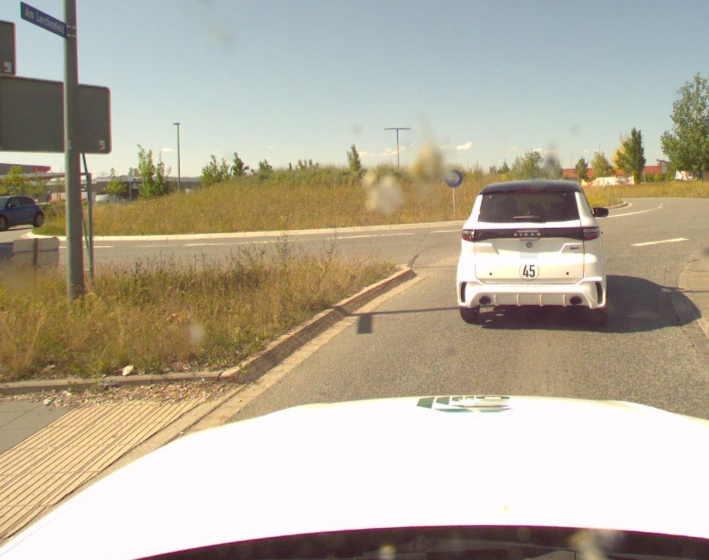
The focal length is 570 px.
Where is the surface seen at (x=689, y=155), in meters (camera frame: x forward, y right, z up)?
(47.90, 31.61, 11.12)

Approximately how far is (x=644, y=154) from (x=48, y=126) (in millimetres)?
60732

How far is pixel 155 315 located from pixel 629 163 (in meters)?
68.3

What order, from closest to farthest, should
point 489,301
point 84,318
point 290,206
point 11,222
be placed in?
point 489,301 → point 84,318 → point 290,206 → point 11,222

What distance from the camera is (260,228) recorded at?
1717cm

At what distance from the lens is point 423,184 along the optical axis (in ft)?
76.4

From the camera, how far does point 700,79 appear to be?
46.5m

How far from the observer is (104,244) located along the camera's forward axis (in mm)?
17072

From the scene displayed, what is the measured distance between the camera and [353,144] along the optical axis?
26.1 m

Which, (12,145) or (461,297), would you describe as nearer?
(461,297)

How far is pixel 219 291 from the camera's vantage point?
7.08 metres

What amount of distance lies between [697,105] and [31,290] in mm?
54290

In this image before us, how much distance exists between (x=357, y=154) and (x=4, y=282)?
19.3m

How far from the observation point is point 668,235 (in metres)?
11.3

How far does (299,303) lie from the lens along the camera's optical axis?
20.5ft

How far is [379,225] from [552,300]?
11.4 m

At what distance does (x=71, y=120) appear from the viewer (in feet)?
25.7

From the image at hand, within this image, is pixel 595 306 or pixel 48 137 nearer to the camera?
pixel 595 306

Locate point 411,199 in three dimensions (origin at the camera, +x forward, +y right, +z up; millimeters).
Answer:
(20173, 2146, 2810)

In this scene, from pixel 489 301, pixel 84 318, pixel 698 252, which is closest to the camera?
pixel 489 301

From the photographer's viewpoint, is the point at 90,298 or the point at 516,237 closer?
the point at 516,237

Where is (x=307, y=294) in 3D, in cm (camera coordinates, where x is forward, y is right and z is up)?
(673, -47, -14)

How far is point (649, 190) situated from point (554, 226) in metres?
41.3
